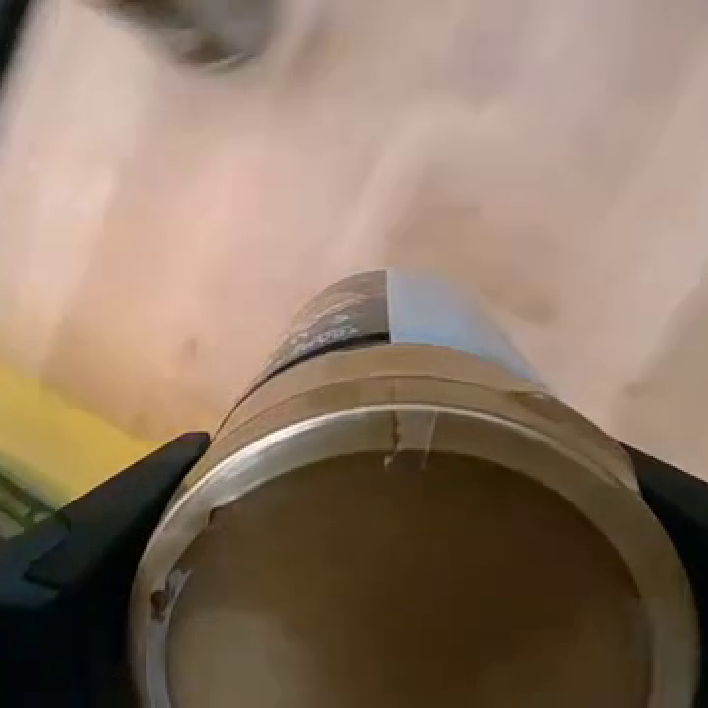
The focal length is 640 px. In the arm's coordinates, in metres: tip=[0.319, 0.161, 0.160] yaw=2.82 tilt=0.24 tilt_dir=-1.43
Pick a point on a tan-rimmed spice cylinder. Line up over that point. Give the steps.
Tan-rimmed spice cylinder: at (412, 531)
Going straight down, the gripper lands at: (386, 471)
Gap right in the picture ~ 0.004 m
Gap up in the picture ~ 0.008 m (measured in the arm's xy plane; from this camera angle, the point appears below the landing spot)
Picture right, in the arm's axes = (cos(yaw), sin(yaw)) = (cos(2.82), sin(2.82)) = (-0.949, 0.316)
Picture up, in the arm's axes = (-sin(yaw), cos(yaw)) = (-0.316, -0.949)
Move = gap right * picture right + gap up * picture up = 0.004 * (-0.949, 0.316) + 0.008 * (-0.316, -0.949) = (-0.006, -0.006) m
New position = tip + move = (0.319, 0.161) + (-0.006, -0.006) = (0.313, 0.155) m
Length of the move = sqrt((-0.006)**2 + (-0.006)**2) = 0.008 m
Lined up to begin with (within 0.02 m)? 0.008 < 0.02, so yes
